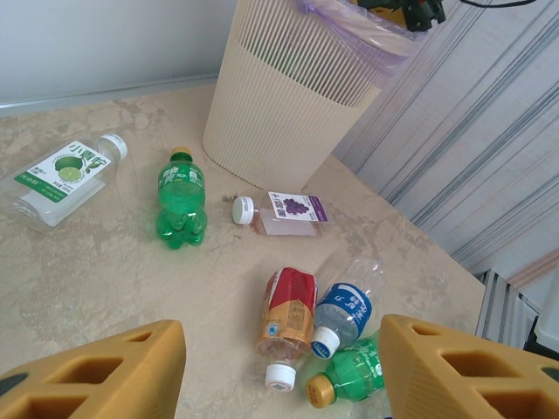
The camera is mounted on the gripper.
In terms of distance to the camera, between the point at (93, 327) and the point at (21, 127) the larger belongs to the point at (21, 127).
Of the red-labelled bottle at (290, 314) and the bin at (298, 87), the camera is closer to the red-labelled bottle.
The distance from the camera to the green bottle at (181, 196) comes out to 422 millimeters.
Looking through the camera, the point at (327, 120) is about 473 millimeters away.
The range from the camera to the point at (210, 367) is 357 millimeters.
